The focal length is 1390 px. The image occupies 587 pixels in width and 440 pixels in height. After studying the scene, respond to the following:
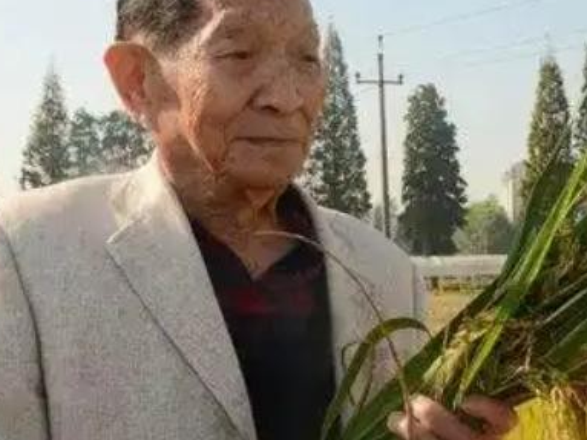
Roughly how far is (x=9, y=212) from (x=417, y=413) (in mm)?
630

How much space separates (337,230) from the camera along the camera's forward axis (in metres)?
2.07

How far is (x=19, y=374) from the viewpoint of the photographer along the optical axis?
1.75 metres

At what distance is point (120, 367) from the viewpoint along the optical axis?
1804mm

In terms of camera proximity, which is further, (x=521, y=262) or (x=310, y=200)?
(x=310, y=200)

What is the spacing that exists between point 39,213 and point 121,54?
0.26 metres

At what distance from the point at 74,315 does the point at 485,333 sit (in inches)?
20.9

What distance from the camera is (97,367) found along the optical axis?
180 cm

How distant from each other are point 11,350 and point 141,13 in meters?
0.51

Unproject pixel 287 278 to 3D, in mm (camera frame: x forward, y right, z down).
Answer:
(1937, -9, 81)

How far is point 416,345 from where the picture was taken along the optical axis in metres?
2.04

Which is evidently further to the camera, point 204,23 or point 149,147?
point 149,147

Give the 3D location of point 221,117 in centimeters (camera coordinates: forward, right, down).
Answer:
(183, -9, -14)

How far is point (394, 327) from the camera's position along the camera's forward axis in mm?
1764

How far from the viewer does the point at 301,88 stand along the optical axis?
1.82 m

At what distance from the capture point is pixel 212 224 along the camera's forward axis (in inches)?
77.2

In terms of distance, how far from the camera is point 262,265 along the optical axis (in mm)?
1966

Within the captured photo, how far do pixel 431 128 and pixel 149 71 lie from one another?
177 feet

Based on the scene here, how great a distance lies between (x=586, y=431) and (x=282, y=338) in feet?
1.38

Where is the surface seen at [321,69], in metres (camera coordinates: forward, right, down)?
(1.90, 0.04, -0.21)
